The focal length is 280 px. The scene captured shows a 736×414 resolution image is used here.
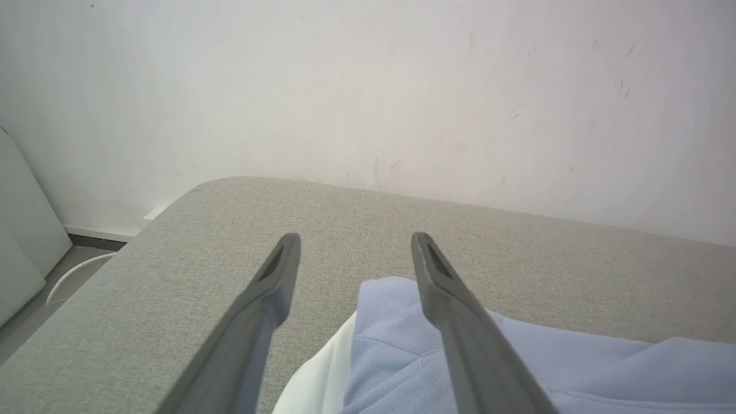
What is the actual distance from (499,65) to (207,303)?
54.7 centimetres

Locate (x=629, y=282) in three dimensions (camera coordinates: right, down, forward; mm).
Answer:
(291, 92, 298)

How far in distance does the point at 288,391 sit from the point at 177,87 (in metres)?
0.58

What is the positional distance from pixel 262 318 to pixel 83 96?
0.74 meters

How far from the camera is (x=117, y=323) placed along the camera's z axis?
0.22m

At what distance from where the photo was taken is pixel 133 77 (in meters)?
0.52

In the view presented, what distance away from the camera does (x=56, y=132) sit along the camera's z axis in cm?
57.5

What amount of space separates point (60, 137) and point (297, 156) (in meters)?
0.52

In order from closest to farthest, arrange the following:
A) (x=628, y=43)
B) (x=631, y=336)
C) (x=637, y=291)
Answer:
(x=631, y=336), (x=637, y=291), (x=628, y=43)

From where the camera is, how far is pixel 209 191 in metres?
0.39

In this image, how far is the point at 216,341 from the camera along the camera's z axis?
6.3 cm

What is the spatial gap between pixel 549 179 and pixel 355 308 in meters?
0.55

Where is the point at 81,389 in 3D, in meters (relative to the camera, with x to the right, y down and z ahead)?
(-0.190, 0.128, 0.174)

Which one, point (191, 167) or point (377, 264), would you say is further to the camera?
point (191, 167)

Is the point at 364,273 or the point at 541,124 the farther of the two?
the point at 541,124

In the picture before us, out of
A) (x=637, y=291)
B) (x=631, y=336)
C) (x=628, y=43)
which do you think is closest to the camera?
(x=631, y=336)

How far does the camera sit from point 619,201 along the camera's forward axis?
1.995 feet

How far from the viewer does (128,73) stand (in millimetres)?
511

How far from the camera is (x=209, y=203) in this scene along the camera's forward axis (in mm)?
362

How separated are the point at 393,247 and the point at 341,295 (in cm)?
8.9

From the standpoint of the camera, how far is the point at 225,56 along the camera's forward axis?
0.50 meters

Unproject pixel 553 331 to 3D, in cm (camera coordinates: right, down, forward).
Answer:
(15.7, 11.1, 23.1)

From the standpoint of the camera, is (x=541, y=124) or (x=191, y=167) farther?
(x=191, y=167)
